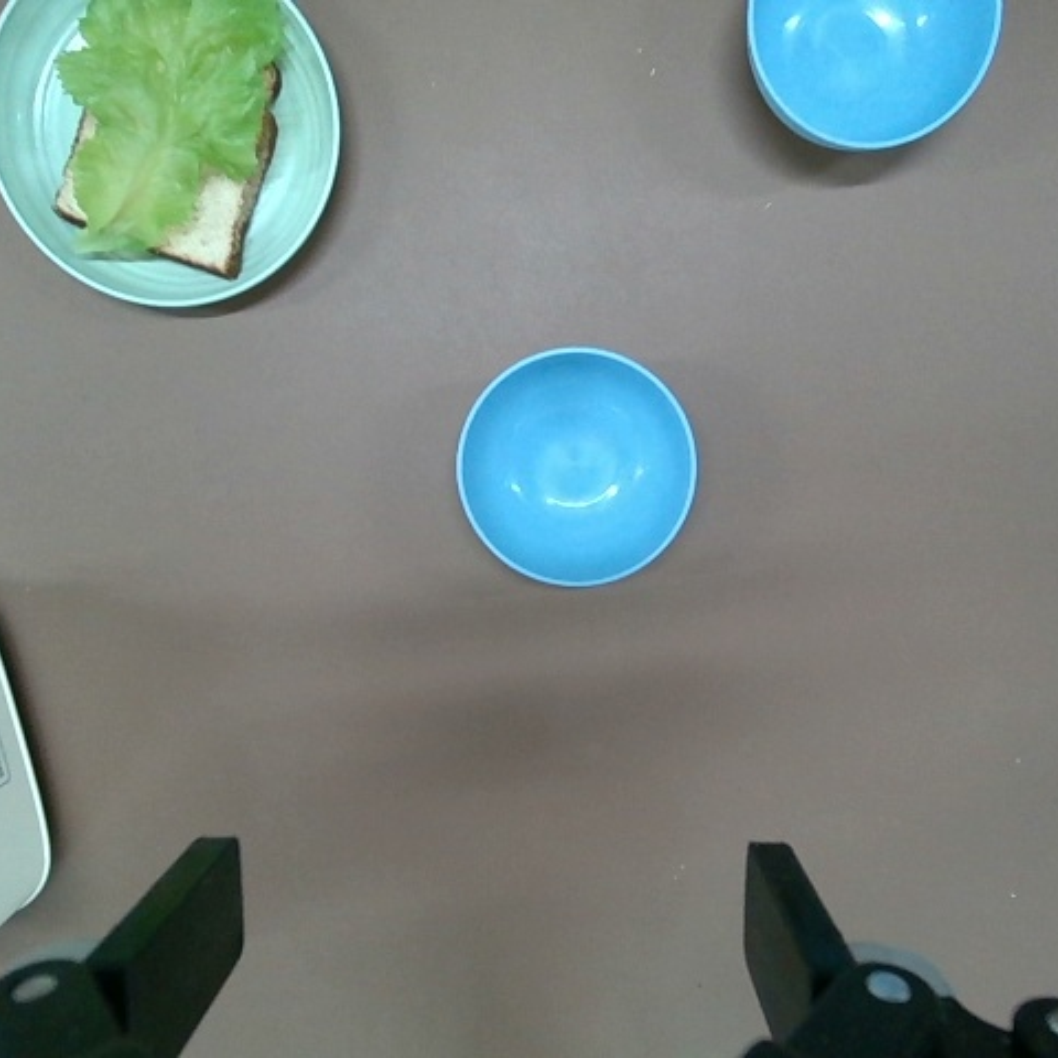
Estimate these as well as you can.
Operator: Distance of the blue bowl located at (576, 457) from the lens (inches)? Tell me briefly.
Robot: The z-distance from the camera to the blue bowl located at (576, 457) is 20.6 in.
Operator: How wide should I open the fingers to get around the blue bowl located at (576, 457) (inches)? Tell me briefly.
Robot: Width-wise, the blue bowl located at (576, 457) comes in at 5.5 in.
